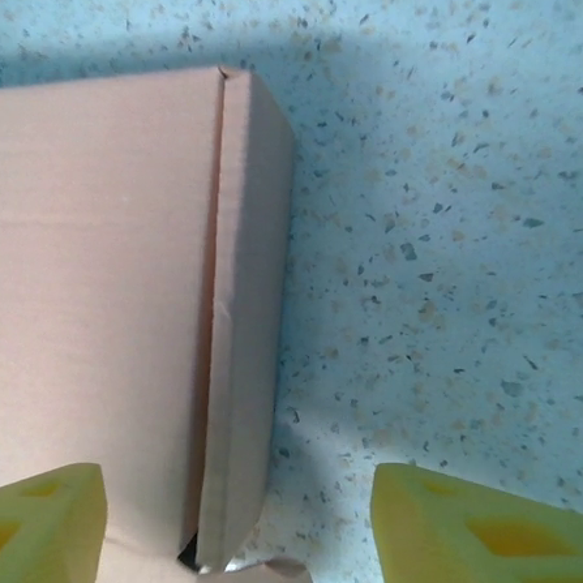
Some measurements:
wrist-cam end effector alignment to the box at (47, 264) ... 4.4 cm to the left, then 2.7 cm up
